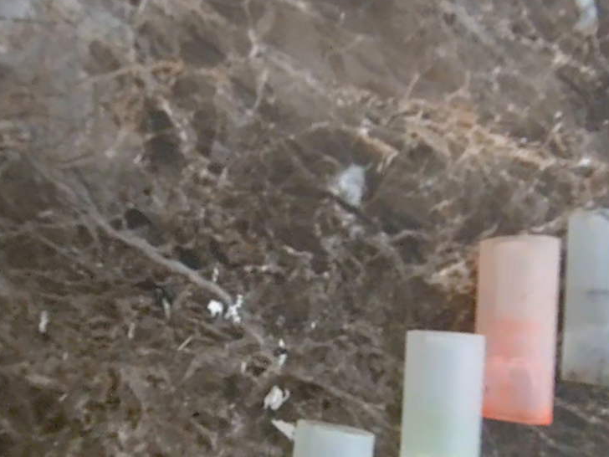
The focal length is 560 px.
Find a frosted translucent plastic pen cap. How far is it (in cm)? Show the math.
Pixel: (442, 408)
Edges: (402, 428), (481, 432)
Size in the image = √((481 - 402)² + (432 - 428)²) = 79 px
True size ≈ 1.5 cm
Depth = focal length × true size / size in the image = 560 × 1.5 / 79 = 10.6 cm
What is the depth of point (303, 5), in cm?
11.8
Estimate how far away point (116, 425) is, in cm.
10.8
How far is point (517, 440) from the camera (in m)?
0.128
